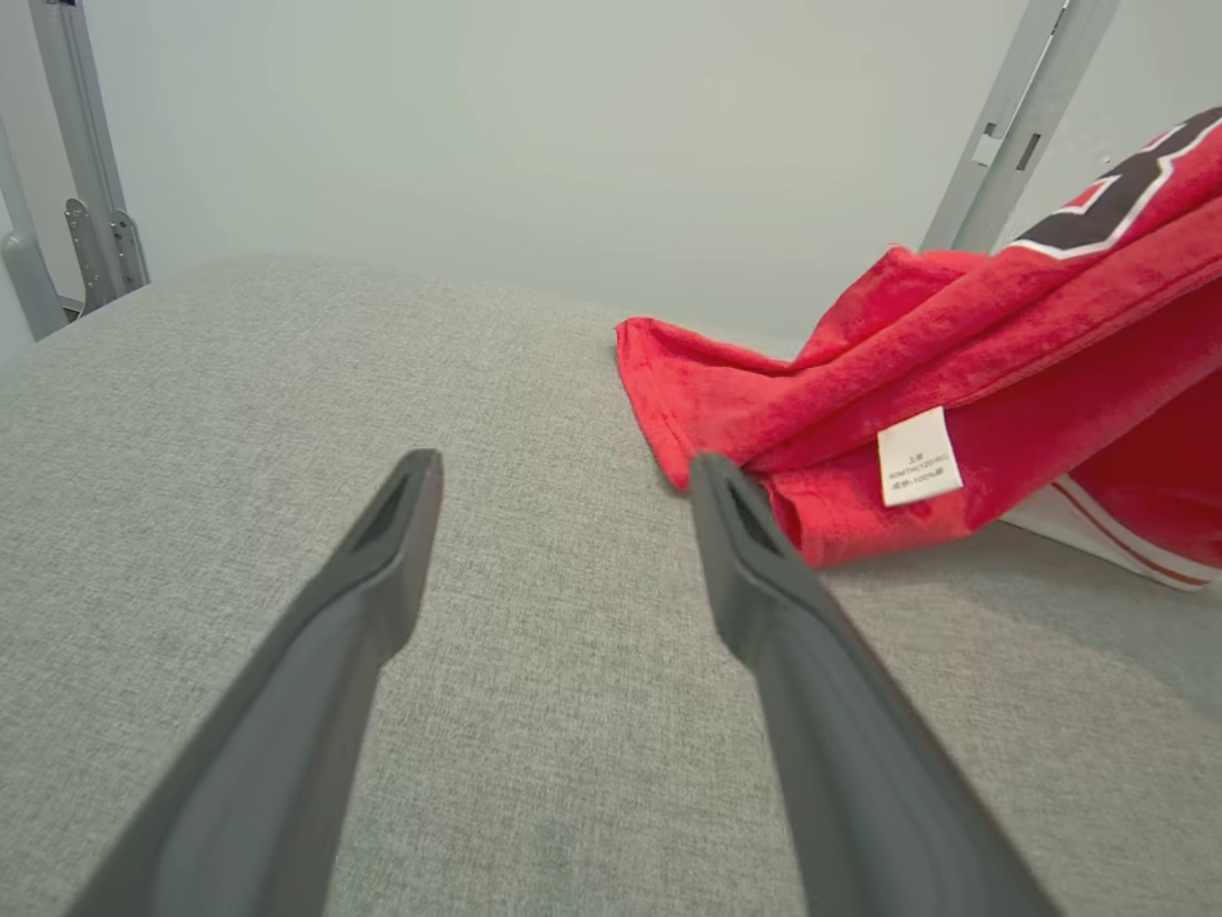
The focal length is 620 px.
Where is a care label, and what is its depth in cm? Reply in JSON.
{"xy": [919, 455], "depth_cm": 22.0}
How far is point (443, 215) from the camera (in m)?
0.740
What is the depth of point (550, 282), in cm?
76.0
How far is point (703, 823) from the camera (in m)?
0.172
